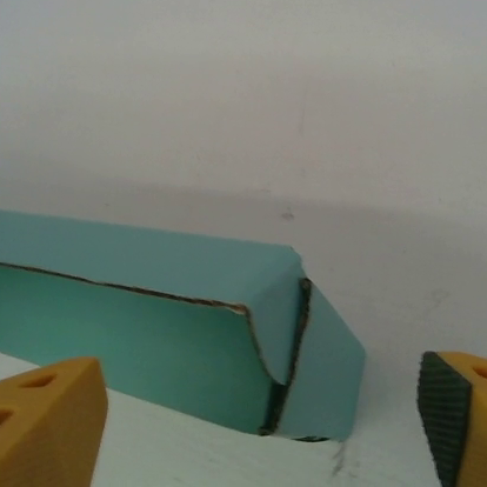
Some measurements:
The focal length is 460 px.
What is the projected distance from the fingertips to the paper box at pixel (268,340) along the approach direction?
The paper box at pixel (268,340) is 2.2 cm ahead.
